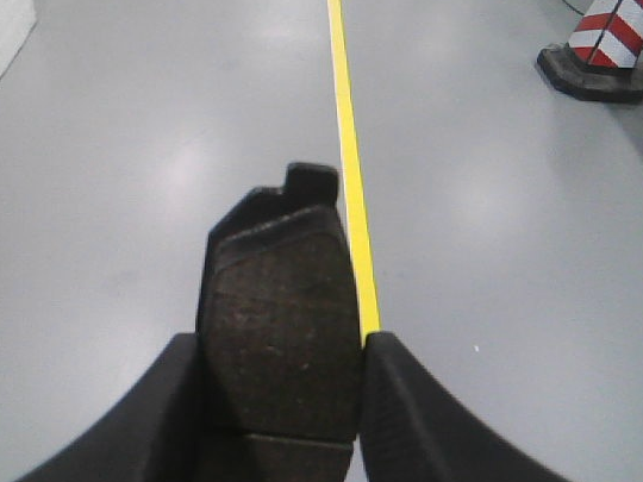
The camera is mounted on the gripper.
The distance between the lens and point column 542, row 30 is 271 centimetres.
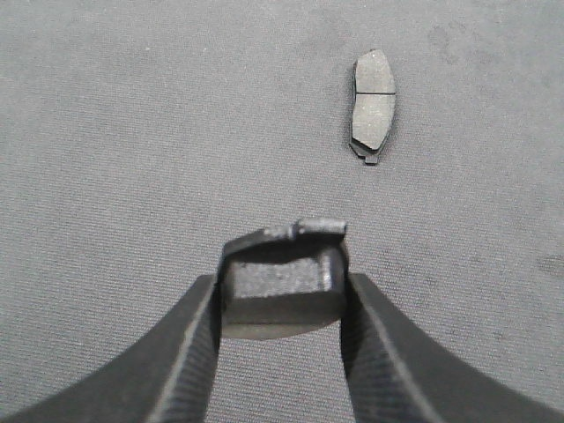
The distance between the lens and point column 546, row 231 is 33 centimetres.
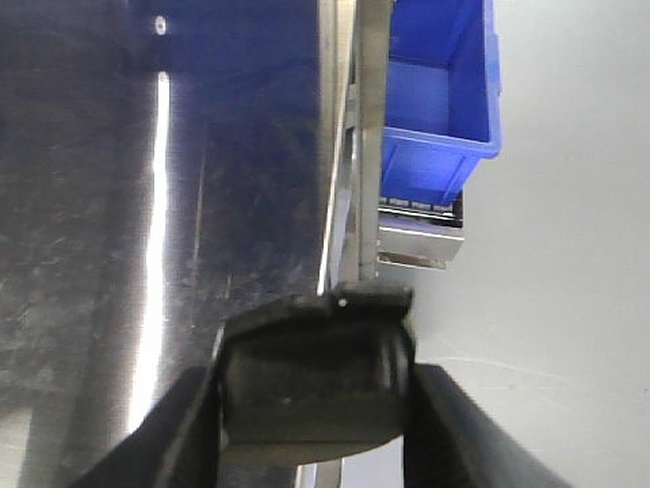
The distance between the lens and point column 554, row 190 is 139 centimetres.
